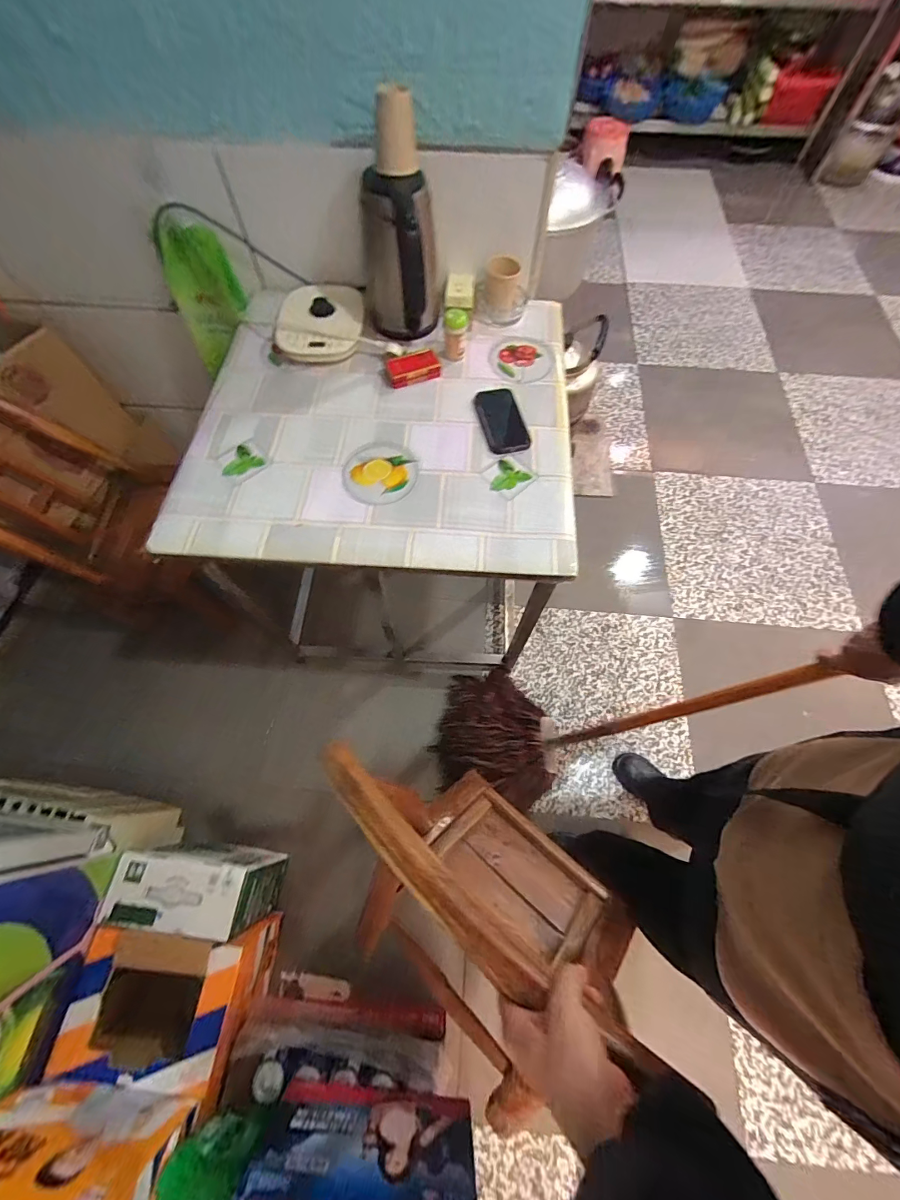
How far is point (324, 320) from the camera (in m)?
0.858
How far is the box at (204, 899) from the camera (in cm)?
94.2
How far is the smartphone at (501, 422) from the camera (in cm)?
79.1
